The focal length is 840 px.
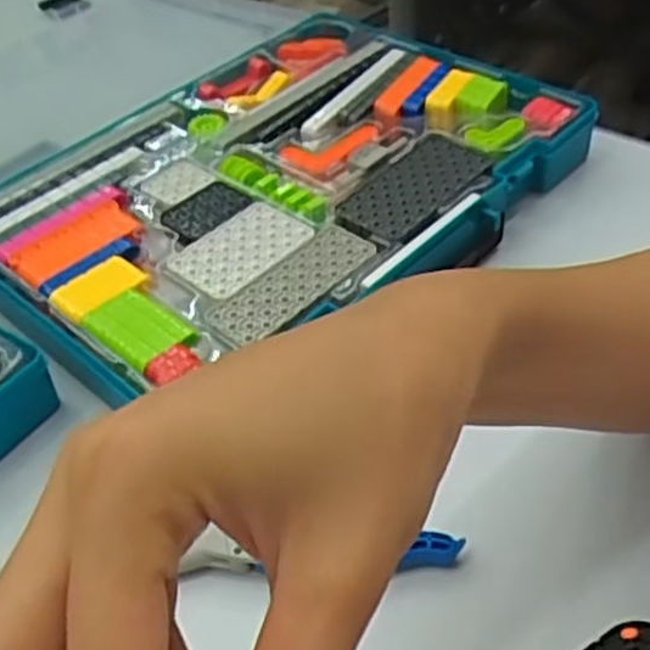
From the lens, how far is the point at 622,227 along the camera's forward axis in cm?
55.2

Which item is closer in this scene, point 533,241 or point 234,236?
point 234,236

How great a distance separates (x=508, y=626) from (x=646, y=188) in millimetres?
329

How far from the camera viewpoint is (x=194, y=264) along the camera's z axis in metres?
0.466

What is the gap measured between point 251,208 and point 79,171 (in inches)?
5.08

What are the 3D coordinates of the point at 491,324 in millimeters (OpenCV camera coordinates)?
(42, 0, 215)

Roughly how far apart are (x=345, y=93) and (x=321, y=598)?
0.472 m

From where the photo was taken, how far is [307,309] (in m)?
0.441

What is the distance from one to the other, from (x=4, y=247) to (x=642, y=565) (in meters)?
0.379

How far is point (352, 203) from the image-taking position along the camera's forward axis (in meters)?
0.495

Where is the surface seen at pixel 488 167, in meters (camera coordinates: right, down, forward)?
(0.101, -0.097, 0.516)

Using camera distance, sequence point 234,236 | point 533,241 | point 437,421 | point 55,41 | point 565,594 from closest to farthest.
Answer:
point 437,421 < point 565,594 < point 234,236 < point 533,241 < point 55,41

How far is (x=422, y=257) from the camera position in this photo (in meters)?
0.475

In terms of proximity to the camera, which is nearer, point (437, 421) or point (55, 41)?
point (437, 421)

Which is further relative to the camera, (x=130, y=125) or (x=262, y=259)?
(x=130, y=125)

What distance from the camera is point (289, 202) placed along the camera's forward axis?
0.503 meters

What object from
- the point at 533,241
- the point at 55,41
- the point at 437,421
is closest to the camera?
the point at 437,421

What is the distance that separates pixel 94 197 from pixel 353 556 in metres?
0.403

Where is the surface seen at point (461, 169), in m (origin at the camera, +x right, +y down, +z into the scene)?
(0.084, -0.096, 0.514)

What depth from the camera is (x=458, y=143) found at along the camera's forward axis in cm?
53.4

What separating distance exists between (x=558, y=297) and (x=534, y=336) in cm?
2.2

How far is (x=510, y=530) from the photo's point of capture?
14.66 inches

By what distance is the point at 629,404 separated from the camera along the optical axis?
31.9cm
